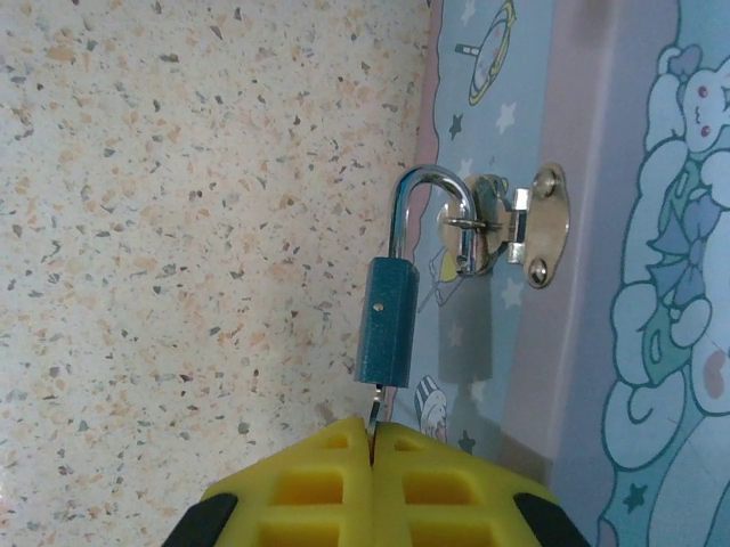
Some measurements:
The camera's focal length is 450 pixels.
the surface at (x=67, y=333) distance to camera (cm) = 11.4
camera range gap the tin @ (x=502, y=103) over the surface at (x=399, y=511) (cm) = 3.8
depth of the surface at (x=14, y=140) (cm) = 10.6
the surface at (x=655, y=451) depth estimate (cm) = 8.3
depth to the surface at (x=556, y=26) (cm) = 8.3
